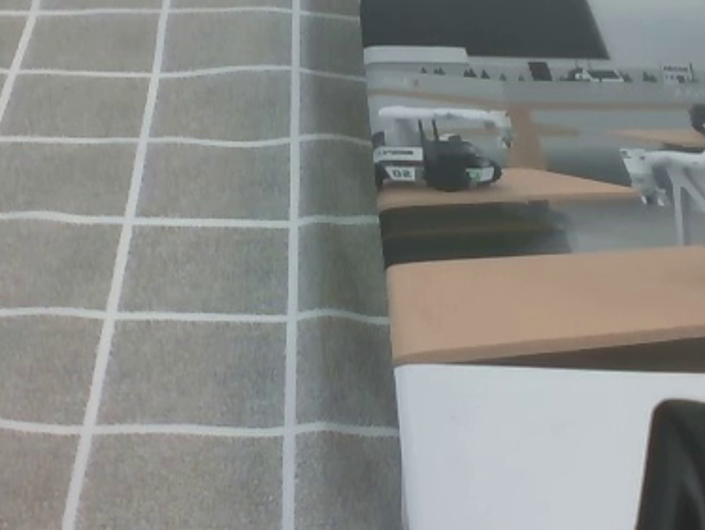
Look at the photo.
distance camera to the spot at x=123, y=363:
288 millimetres
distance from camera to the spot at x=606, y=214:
288 millimetres
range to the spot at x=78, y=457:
266 millimetres
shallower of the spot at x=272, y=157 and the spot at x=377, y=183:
The spot at x=377, y=183
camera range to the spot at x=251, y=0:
419 millimetres
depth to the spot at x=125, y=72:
384 millimetres
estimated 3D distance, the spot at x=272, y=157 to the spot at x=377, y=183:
63 millimetres
